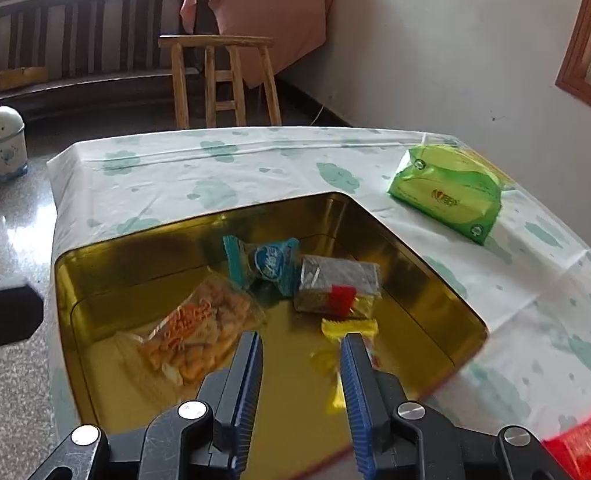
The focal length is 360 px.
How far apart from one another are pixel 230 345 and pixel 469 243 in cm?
29.9

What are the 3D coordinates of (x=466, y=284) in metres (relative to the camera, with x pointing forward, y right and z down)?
(0.321, 0.168, 0.043)

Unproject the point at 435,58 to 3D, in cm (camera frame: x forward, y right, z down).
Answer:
(139.4, 63.2, -82.9)

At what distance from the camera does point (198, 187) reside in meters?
0.366

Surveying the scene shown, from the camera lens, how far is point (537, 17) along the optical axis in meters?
0.908

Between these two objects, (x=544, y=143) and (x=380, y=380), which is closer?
(x=380, y=380)

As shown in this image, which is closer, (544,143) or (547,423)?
(547,423)

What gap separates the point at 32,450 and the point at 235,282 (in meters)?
0.799

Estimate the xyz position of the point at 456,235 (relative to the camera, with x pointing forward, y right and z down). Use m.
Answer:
(0.386, 0.186, -0.006)

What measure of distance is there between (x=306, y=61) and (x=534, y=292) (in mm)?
2390

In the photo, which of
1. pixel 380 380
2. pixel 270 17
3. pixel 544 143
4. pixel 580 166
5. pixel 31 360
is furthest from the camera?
pixel 270 17

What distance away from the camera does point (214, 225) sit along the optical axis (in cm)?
25.5

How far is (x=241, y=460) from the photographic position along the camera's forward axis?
73 mm

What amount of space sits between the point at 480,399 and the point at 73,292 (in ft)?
0.987

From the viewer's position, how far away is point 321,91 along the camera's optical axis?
2.236m

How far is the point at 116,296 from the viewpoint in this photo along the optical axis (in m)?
0.235

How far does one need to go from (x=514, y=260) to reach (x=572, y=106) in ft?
3.243

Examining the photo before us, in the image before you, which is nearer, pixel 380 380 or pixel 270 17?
pixel 380 380

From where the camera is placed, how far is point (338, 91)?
2078mm

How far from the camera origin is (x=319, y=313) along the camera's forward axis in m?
0.263

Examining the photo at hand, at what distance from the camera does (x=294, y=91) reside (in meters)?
2.474

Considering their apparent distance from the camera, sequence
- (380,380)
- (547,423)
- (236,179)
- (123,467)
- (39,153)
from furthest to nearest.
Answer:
(39,153), (236,179), (547,423), (380,380), (123,467)

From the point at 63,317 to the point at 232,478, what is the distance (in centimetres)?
15.8
